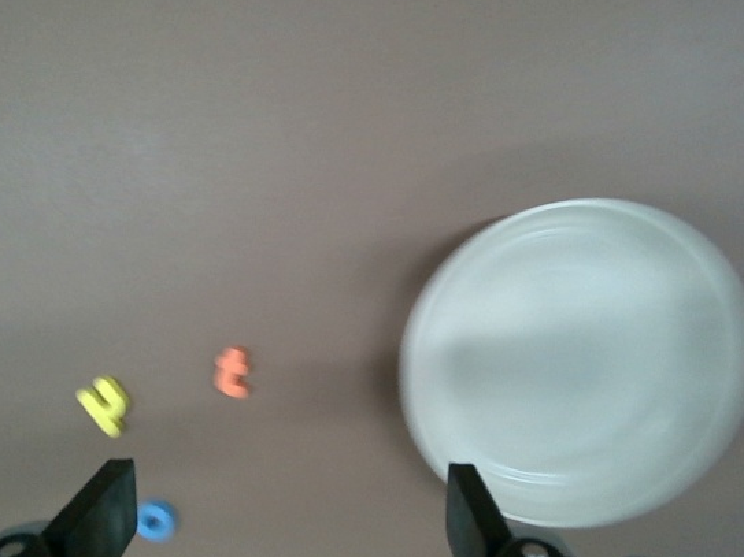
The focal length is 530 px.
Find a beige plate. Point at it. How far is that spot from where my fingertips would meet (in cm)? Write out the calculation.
Where the fingertips would meet: pixel (296, 475), depth ~ 16.4 cm
Beige plate: pixel (588, 357), depth ~ 32.4 cm
Forward = object depth - fingertip depth = 32.4 - 16.4 = 16.0 cm
Right of the fingertips ~ 16.9 cm
Down from the fingertips ~ -1.3 cm
Distance = sqrt(forward**2 + right**2 + down**2) = sqrt(16.0**2 + 16.9**2 + (-1.3)**2) = 23.3 cm
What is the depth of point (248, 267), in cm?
32.5
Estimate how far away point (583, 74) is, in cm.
30.3
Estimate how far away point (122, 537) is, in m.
0.14
